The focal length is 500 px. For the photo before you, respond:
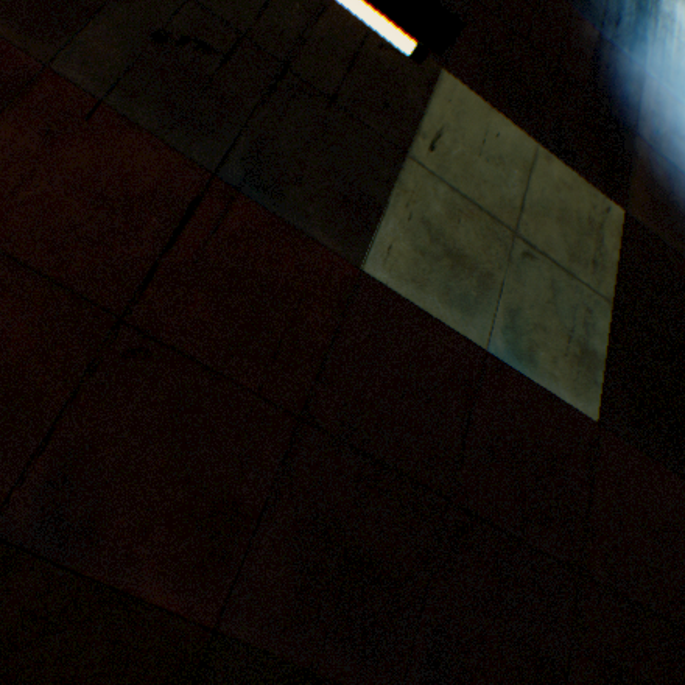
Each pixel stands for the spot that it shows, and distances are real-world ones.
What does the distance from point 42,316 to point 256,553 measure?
217 cm

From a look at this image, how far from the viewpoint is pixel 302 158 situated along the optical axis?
453 centimetres

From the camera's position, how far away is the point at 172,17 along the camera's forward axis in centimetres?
422

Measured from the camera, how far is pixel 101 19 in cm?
388

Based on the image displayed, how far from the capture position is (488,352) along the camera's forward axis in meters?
5.01

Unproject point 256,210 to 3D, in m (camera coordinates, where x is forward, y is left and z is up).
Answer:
(4.14, 0.74, 1.12)

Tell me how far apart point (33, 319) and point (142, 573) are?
1790mm

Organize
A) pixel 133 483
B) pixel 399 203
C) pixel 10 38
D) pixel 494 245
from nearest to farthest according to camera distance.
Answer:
pixel 133 483 → pixel 10 38 → pixel 399 203 → pixel 494 245

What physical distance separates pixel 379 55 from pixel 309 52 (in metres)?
0.89

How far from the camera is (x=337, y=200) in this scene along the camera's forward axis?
4.60 meters

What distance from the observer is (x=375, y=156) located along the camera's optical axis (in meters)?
4.98

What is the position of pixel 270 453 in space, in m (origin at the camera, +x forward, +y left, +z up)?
(3.67, 0.55, -0.82)

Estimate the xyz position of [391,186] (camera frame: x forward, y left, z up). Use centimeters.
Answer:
(498, -46, 155)

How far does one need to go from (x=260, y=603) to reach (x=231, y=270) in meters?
2.42

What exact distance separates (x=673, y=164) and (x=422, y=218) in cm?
499

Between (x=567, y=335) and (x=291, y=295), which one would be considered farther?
(x=567, y=335)

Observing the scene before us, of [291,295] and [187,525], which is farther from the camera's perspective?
[291,295]

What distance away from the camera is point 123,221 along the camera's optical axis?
355 centimetres

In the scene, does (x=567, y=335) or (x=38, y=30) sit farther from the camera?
(x=567, y=335)

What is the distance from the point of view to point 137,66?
3934 millimetres

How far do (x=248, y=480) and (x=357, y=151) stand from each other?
3.25 m

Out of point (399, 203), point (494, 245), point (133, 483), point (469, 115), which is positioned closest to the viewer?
point (133, 483)

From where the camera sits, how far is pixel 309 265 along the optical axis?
426 cm
